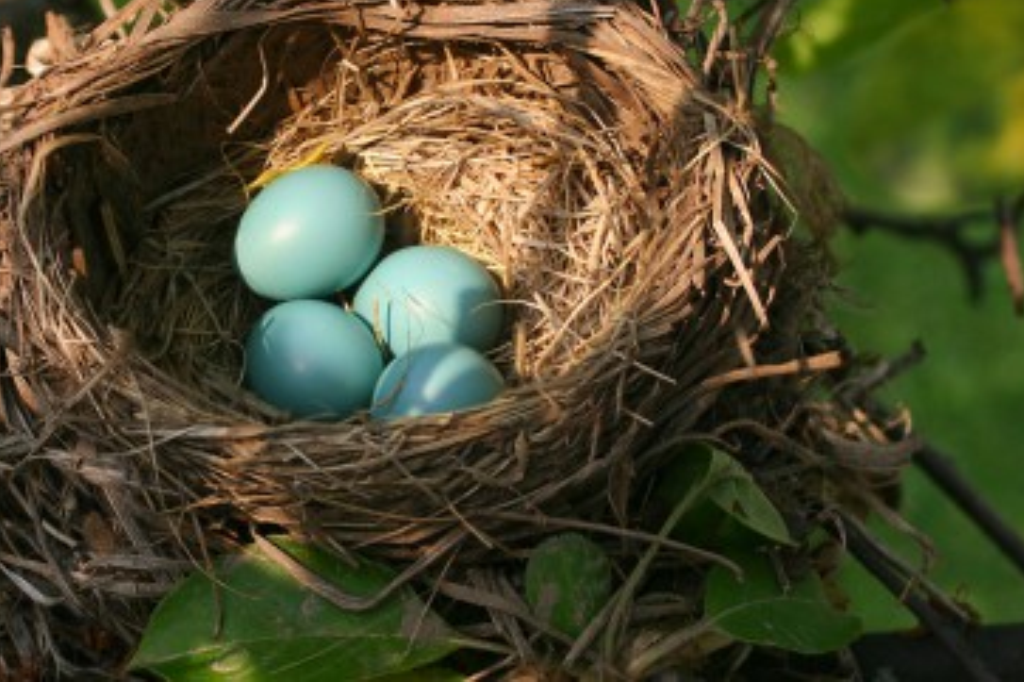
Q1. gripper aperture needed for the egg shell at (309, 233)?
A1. 2.3 cm

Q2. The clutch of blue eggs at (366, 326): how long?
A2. 5.5 cm

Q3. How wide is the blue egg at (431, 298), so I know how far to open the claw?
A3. 1.7 cm

